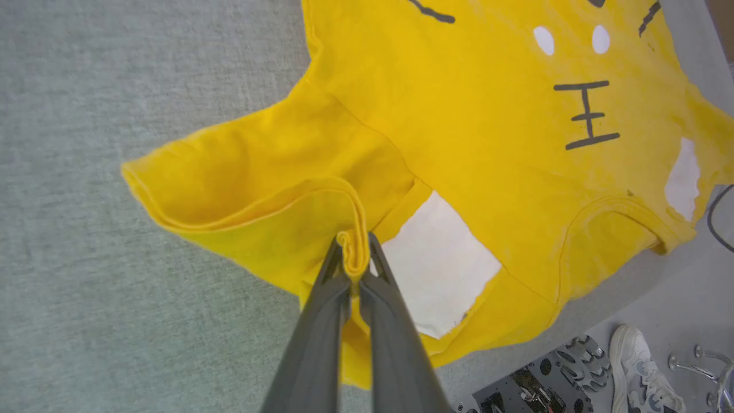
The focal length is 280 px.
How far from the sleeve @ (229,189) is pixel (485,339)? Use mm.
around 142 mm
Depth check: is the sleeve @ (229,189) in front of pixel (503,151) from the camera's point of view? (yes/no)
yes
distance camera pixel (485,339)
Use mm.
around 147 mm
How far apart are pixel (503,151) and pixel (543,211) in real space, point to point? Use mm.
around 46 mm
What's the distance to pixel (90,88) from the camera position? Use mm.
around 93 mm
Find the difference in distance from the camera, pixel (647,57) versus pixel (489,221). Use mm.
around 67 mm
